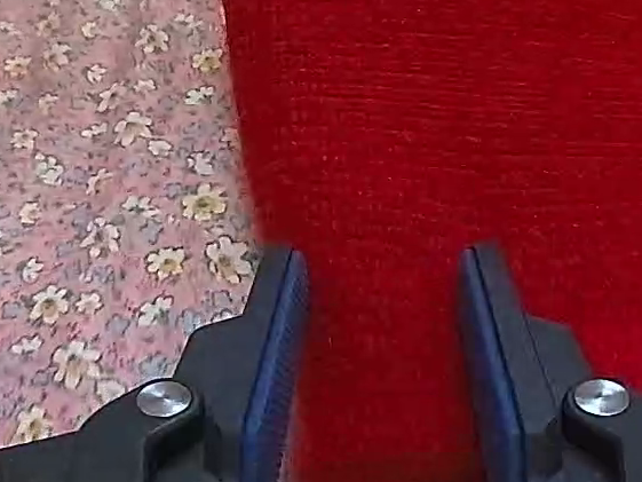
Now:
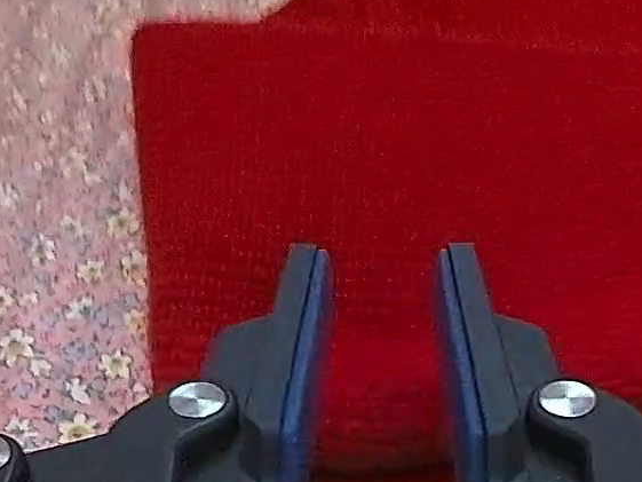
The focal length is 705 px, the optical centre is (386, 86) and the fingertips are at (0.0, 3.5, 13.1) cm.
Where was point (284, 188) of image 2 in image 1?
[398, 153]
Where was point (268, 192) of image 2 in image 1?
[383, 157]
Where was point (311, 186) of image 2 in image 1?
[424, 151]
